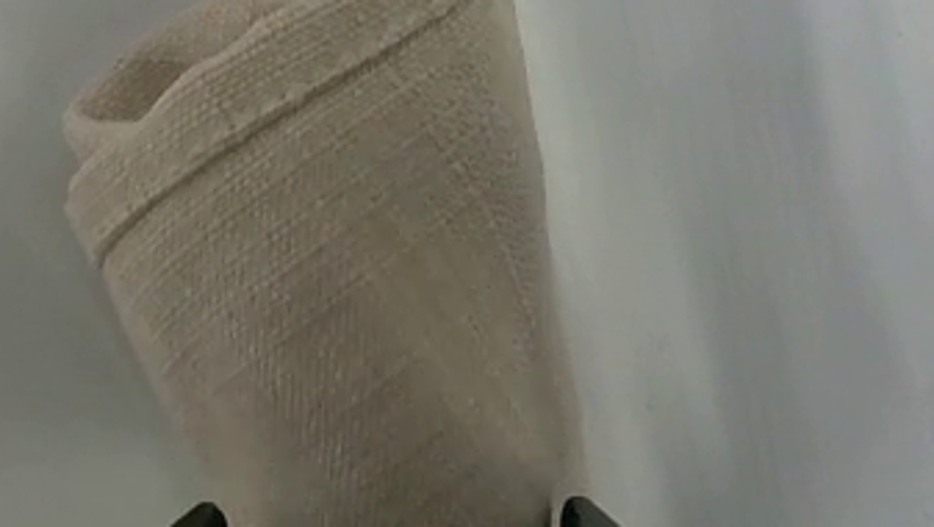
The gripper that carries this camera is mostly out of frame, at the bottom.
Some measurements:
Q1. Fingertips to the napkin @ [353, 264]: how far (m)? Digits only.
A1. 0.037

